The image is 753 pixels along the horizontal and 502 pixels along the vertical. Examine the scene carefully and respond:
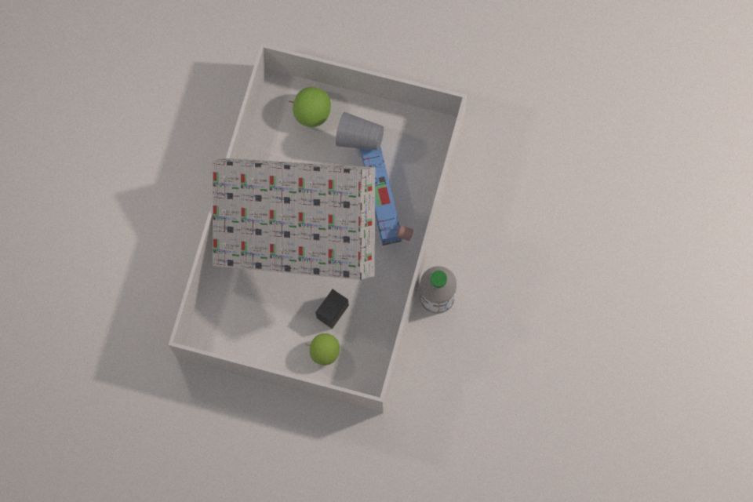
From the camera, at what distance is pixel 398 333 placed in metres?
3.20

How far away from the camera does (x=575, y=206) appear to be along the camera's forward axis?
3377mm

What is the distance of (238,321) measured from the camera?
332.7 centimetres

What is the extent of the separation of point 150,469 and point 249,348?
0.939 ft

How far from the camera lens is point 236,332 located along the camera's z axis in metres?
3.32

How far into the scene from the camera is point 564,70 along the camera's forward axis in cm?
344.8

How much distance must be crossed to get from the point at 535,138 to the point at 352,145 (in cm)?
36.1

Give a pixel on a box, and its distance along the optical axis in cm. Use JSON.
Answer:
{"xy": [294, 217], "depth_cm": 317.0}

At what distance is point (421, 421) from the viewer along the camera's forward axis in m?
3.28

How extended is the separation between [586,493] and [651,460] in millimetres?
136

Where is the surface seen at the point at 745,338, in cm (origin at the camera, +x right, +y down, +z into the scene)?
(68.7, 16.3, 330.6)

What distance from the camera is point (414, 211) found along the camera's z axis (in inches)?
132.93

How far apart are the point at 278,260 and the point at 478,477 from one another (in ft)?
1.77

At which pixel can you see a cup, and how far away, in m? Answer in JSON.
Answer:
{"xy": [358, 132], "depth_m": 3.310}

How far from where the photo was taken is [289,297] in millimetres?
3337

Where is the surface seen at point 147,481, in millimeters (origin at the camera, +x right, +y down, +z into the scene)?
(-419, 422, 3256)
